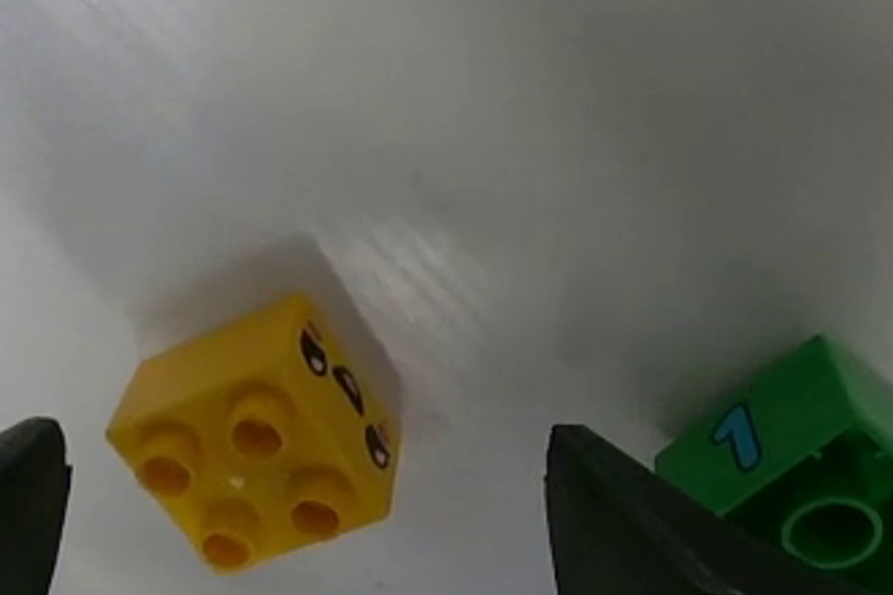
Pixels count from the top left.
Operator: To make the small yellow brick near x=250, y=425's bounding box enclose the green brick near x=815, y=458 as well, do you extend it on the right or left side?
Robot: Right
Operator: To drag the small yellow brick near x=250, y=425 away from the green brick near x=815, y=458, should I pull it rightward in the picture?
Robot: No
